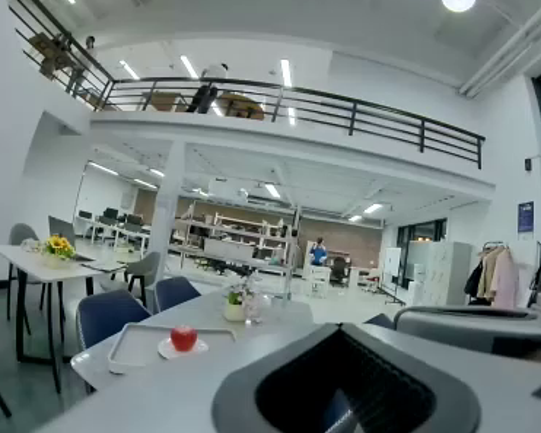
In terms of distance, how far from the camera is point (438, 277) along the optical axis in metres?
3.377

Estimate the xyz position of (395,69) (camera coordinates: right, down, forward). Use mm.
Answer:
(2334, -3062, 3482)

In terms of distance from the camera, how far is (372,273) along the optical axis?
5880 mm

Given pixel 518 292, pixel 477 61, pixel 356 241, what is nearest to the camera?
pixel 518 292

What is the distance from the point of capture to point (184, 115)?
3.478 metres

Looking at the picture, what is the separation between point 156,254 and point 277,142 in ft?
7.061

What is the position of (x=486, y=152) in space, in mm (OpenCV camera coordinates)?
(3967, -1299, 2793)

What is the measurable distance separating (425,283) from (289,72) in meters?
5.868

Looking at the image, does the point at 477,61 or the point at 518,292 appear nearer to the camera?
the point at 518,292

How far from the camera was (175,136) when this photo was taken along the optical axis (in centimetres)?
355.9

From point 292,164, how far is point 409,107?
2470 millimetres

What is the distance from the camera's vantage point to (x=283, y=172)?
456.5cm

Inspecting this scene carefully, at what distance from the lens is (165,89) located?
13.661 feet

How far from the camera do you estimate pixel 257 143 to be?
3.269 m

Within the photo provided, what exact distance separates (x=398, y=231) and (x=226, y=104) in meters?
5.502

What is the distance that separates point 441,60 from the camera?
117.95 inches

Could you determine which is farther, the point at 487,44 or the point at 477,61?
the point at 477,61
